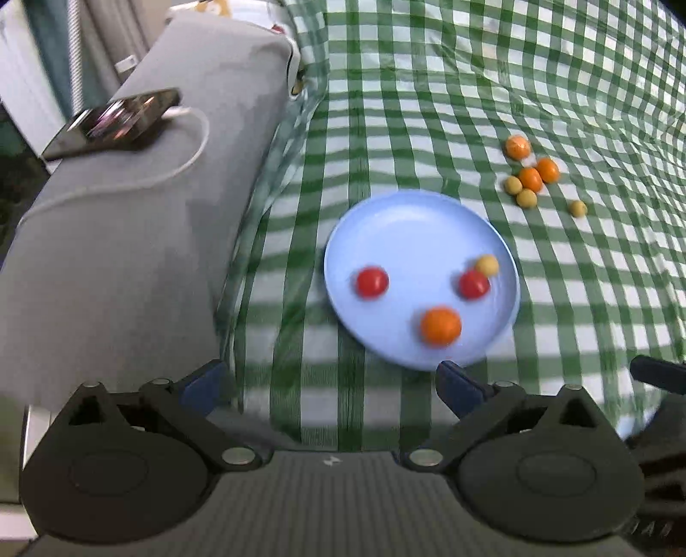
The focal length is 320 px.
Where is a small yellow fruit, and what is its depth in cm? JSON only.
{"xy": [486, 265], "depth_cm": 29.7}
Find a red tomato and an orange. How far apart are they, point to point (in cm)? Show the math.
Red tomato: pixel (372, 281), depth ≈ 28.8 cm
Orange: pixel (441, 325), depth ≈ 26.2 cm
Gap in the image plane ≈ 6.9 cm
Depth gap = 28.8 - 26.2 = 2.6 cm
Distance = √(gap in the image plane² + depth gap²) = √(6.9² + 2.6²) = 7.4 cm
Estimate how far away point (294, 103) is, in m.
0.42
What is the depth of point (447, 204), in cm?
33.5
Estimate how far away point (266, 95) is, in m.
0.34
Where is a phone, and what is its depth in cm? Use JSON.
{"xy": [115, 122], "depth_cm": 20.2}
